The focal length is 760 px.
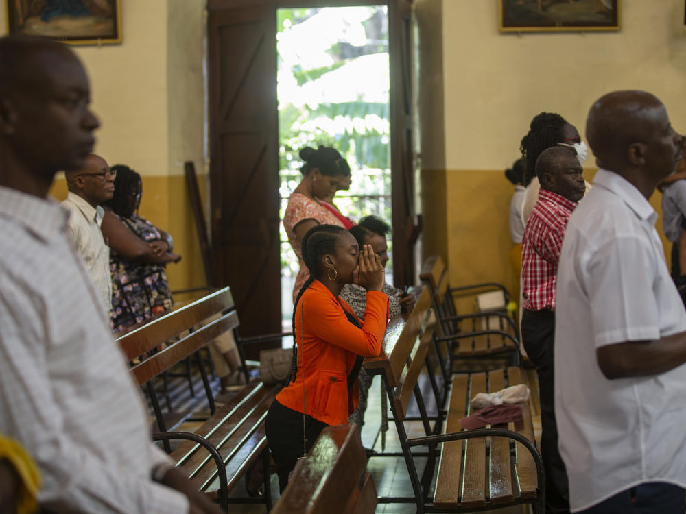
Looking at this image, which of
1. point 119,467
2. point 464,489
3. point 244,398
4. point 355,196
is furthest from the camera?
point 355,196

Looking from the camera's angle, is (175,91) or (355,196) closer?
(175,91)

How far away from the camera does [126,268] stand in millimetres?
4812

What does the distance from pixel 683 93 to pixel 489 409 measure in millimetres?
4550

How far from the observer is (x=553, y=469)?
9.98ft

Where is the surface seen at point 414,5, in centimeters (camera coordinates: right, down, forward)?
(75, -265, 799)

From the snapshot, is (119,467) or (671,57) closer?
(119,467)

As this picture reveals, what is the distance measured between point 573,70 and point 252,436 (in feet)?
16.1

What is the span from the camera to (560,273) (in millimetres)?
1921

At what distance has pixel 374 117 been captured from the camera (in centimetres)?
1321

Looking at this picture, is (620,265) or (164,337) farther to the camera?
(164,337)

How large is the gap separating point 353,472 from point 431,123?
621cm

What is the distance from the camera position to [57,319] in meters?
1.18

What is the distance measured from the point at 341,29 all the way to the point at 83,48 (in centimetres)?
840

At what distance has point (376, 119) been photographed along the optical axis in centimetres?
1320

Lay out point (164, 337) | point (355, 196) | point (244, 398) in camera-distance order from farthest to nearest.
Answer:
point (355, 196) → point (244, 398) → point (164, 337)

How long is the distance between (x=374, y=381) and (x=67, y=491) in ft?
19.0

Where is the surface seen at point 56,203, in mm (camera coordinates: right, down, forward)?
(-488, -91, 1291)

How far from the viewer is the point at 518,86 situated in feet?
23.0

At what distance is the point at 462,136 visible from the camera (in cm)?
706

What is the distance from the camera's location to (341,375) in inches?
115

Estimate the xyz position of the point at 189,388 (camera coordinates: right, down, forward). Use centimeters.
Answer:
(-130, 112, 643)

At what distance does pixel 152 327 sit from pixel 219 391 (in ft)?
8.49
